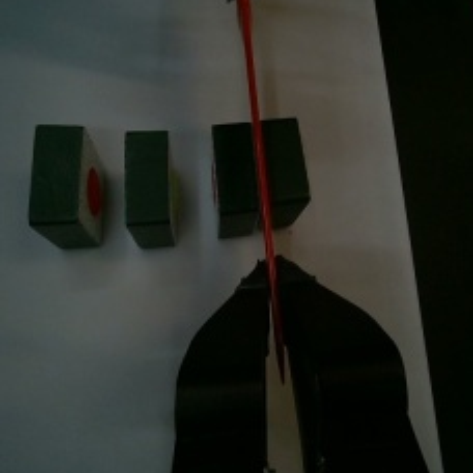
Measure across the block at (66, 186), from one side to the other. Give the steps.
Real size ~ 3.2 cm
Edges: (32, 186), (102, 186)
Size in pixels = 102 - 32 = 70 px
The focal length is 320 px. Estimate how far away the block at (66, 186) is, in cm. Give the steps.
Depth = focal length * real size / size in pixels = 320 * 3.2 / 70 = 14.6 cm
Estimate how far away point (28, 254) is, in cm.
15.8
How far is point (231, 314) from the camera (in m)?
0.10
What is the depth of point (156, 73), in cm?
19.3
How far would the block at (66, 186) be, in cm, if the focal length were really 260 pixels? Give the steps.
Depth = focal length * real size / size in pixels = 260 * 3.2 / 70 = 11.9 cm
